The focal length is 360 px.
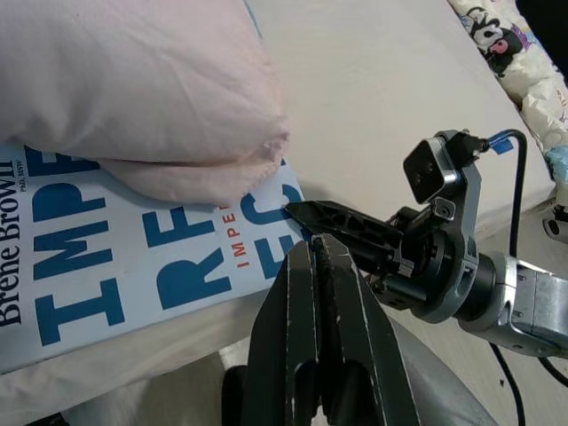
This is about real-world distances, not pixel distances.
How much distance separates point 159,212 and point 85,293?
61 mm

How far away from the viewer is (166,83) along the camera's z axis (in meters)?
0.157

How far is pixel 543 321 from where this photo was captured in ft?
0.736

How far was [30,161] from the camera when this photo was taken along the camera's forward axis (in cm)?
21.0

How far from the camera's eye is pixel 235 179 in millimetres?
226

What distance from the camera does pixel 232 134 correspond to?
188mm

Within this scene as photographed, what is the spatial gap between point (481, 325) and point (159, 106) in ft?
0.750

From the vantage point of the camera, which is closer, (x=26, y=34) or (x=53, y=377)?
(x=26, y=34)

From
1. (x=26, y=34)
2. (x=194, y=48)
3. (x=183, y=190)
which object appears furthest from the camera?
(x=183, y=190)

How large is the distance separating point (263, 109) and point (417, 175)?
14.1 cm

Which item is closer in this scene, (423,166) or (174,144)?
(174,144)

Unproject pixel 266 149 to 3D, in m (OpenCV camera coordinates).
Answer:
(-0.012, -0.040, 0.226)

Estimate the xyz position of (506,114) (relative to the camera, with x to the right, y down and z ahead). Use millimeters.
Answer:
(485, -218, 795)

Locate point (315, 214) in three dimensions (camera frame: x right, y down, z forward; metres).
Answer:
(0.020, 0.000, 0.240)

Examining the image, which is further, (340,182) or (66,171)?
(340,182)

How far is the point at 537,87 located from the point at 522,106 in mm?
69

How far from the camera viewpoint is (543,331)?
22.4cm

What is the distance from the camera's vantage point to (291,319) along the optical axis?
7.2 cm

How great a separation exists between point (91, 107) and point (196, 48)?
0.170 ft

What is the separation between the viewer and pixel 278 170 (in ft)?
0.867

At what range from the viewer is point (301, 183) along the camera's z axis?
0.992 ft

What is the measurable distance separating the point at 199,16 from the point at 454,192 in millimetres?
196

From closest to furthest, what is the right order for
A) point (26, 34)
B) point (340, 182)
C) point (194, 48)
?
point (26, 34) < point (194, 48) < point (340, 182)
